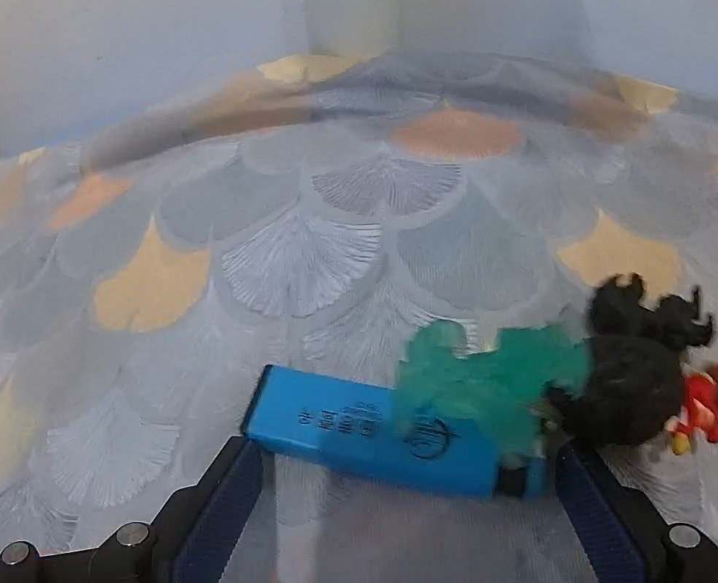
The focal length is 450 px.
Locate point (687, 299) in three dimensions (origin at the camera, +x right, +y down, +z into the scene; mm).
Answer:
(126, 1, 141)

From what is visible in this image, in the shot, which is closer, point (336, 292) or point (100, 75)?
point (336, 292)

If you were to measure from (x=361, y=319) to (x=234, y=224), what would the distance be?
6.4 centimetres

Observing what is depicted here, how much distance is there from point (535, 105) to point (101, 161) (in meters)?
0.225

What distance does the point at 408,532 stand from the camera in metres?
0.104

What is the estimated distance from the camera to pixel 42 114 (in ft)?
0.921

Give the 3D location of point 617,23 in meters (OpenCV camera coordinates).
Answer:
(0.174, -0.194, 0.238)

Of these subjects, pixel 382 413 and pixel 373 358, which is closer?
pixel 382 413

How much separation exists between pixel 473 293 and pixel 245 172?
10.5 centimetres

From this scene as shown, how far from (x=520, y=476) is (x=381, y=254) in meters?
0.084

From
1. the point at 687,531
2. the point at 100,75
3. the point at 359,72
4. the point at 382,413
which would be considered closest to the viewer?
the point at 687,531

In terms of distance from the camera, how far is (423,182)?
16.7 centimetres

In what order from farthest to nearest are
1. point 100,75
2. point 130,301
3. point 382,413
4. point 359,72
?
point 100,75 > point 359,72 > point 130,301 > point 382,413

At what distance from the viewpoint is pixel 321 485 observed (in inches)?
4.51

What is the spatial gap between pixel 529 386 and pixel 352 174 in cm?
10.9

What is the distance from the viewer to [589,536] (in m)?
0.079

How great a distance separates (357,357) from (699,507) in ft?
0.384

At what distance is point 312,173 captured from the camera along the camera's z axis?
0.175m

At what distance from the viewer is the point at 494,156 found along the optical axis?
0.176 meters

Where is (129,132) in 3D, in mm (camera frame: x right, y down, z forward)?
(-121, -84, 205)

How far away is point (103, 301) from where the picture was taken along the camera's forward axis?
0.163 metres

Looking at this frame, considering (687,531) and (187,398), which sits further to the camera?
(187,398)

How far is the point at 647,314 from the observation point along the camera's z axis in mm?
117
